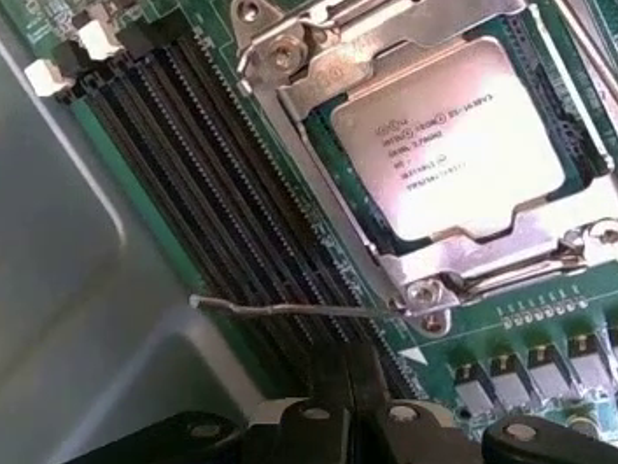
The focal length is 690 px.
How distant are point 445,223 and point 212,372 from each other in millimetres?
90

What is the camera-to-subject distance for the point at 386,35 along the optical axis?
145 millimetres

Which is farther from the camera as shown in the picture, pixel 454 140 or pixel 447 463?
pixel 454 140

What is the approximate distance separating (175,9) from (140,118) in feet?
0.100

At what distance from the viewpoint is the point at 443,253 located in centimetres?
16.8

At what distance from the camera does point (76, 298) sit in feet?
0.571

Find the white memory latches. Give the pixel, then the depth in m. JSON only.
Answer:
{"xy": [48, 77], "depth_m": 0.162}

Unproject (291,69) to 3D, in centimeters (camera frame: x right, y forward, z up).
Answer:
(-0.4, 15.5, 3.7)

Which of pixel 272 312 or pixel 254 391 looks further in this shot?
pixel 254 391

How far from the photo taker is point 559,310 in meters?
0.175

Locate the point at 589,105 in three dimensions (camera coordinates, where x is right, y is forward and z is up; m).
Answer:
(0.059, 0.144, 0.027)

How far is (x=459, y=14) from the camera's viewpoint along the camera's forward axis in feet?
0.454

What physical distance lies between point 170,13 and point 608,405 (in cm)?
14.9

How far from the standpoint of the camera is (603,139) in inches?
5.79

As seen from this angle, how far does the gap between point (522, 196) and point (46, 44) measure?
128 millimetres

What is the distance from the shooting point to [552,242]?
6.27 inches

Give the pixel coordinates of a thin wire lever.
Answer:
(294, 309)

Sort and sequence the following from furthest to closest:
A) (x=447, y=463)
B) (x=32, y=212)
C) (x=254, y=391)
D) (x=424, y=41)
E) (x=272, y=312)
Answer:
(x=254, y=391), (x=272, y=312), (x=32, y=212), (x=424, y=41), (x=447, y=463)

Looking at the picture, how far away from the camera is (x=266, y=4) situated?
15.5 centimetres
